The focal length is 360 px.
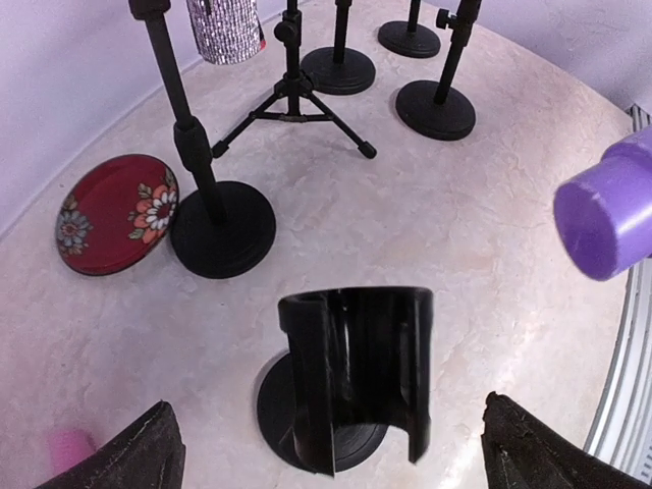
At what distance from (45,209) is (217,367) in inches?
12.43

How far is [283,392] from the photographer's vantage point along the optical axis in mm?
283

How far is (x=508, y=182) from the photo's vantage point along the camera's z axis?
414mm

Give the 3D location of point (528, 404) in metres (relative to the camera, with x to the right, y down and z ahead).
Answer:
(0.195, 0.155, 0.288)

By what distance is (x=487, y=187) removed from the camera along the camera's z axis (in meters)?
0.408

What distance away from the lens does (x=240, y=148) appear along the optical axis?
16.43 inches

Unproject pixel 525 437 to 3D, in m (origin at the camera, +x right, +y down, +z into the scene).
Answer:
(0.048, 0.046, 0.069)

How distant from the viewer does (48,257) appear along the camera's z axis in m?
0.336

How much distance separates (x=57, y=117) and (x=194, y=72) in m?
0.221

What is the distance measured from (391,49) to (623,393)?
601 mm

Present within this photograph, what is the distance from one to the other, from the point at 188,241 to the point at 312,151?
0.179 meters

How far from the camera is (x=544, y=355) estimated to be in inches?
12.29

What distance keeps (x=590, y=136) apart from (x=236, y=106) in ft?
1.885

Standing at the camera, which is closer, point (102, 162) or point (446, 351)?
point (446, 351)

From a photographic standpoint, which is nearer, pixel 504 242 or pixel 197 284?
pixel 197 284

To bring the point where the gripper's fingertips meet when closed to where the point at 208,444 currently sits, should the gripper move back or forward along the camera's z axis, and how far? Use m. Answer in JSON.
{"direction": "forward", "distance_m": 0.171}

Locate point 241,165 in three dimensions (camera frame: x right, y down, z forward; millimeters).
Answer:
(-99, -92, 404)

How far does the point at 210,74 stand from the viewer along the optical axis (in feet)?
1.599

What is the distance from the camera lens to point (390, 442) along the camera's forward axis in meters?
0.274

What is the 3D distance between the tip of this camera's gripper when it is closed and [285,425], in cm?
20.5

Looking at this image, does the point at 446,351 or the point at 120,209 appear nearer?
the point at 446,351

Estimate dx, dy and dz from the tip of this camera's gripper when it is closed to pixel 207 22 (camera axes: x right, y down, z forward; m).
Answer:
(-0.064, -0.167, 0.063)

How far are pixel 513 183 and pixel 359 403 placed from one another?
406 millimetres

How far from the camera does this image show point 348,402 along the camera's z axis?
0.104 meters

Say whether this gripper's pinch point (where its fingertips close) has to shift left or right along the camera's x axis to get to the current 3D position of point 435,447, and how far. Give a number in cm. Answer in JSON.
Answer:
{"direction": "right", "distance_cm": 9.4}

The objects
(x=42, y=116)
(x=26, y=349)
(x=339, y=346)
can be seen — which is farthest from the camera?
(x=42, y=116)

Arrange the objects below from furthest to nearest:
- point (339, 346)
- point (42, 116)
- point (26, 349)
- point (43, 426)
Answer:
point (42, 116), point (26, 349), point (43, 426), point (339, 346)
